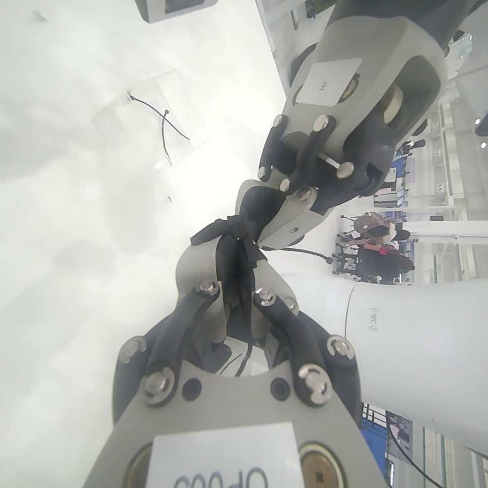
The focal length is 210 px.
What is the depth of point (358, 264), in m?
3.723
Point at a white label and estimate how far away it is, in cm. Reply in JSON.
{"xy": [258, 456], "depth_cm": 5.0}
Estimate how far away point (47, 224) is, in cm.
20.9
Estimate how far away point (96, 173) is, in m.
0.241
